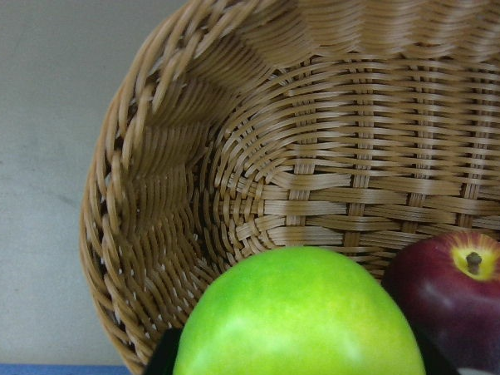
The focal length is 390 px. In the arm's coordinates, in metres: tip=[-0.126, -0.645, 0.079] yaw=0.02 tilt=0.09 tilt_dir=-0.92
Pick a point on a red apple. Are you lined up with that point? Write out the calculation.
Red apple: pixel (455, 283)
Spot straight below the gripper: (274, 273)
Error right in the picture ~ 0.081 m
Error up in the picture ~ 0.012 m (measured parallel to the ground, though from here the point appears below the landing spot)
Picture right, in the arm's axes = (cos(yaw), sin(yaw)) = (cos(0.02), sin(0.02)) = (1.000, 0.020)
Picture up, in the arm's axes = (-sin(yaw), cos(yaw)) = (-0.020, 1.000)
Move = error right * picture right + error up * picture up = 0.081 * (1.000, 0.020) + 0.012 * (-0.020, 1.000) = (0.081, 0.014) m
Goal = tip + move = (-0.126, -0.645) + (0.081, 0.014) = (-0.045, -0.631) m
Distance to move = sqrt(0.081**2 + 0.014**2) = 0.082 m
Lined up (within 0.02 m)? 0.082 >= 0.02, so no
